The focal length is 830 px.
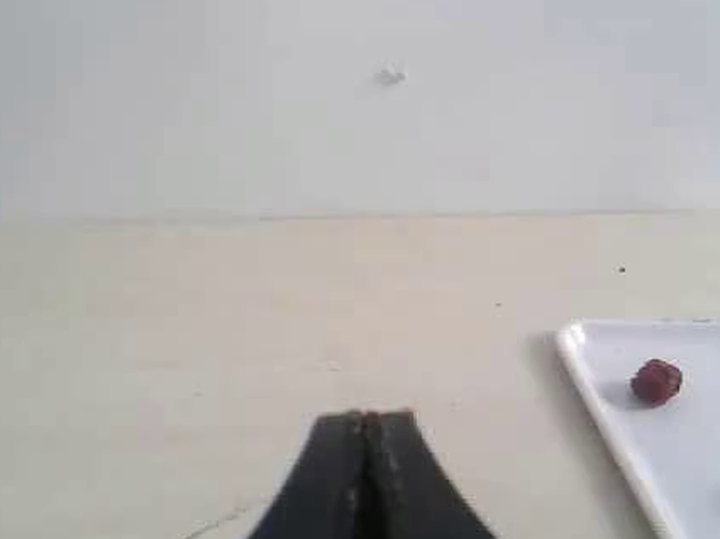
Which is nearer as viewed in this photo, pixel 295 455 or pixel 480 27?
pixel 295 455

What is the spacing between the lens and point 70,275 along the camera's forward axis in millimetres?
605

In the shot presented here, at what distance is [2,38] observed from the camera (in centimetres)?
59.7

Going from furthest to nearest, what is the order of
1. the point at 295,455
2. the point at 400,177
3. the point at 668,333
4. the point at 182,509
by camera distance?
1. the point at 400,177
2. the point at 668,333
3. the point at 295,455
4. the point at 182,509

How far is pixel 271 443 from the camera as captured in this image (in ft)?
1.465

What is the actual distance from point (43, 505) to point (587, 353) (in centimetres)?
33.2

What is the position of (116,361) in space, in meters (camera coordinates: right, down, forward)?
(-0.149, 0.056, 0.509)

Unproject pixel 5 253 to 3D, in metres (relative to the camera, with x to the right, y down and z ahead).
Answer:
(-0.269, -0.012, 0.633)

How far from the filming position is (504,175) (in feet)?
2.359

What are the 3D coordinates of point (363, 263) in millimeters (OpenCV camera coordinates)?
(3, -5, 646)

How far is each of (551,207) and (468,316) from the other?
20.8cm

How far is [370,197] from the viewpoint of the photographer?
2.330 ft

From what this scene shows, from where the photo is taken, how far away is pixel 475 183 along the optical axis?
71.9 cm

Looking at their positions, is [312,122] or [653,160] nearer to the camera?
[312,122]

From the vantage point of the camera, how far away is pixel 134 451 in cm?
43.6

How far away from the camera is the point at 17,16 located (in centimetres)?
59.2

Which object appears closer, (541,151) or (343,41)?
(343,41)

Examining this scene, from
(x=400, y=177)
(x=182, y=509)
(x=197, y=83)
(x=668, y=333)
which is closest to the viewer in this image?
(x=182, y=509)

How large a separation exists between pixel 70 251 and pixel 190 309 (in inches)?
5.29

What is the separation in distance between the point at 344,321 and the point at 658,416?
204 mm

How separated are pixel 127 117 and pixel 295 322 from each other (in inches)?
8.67

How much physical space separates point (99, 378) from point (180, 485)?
0.109 metres

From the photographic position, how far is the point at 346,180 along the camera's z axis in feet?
2.291
